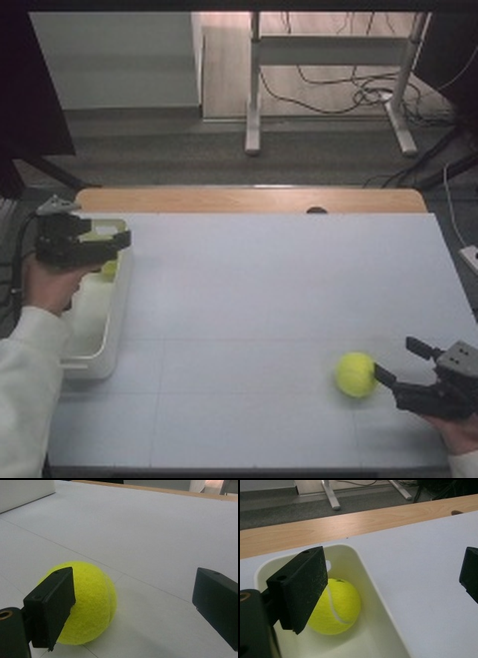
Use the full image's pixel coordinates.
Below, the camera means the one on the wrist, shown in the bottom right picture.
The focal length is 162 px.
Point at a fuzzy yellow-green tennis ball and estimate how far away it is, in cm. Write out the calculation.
Pixel: (335, 605)
Endpoints: (326, 633), (350, 583)
Size in the image = √((350 - 326)² + (633 - 583)²) = 55 px
True size ≈ 6.0 cm
Distance from the camera = focal length × true size / size in the image = 162 × 6.0 / 55 = 17.7 cm
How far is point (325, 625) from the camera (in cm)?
17.0
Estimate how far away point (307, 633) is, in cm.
19.9
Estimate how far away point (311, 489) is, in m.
1.584
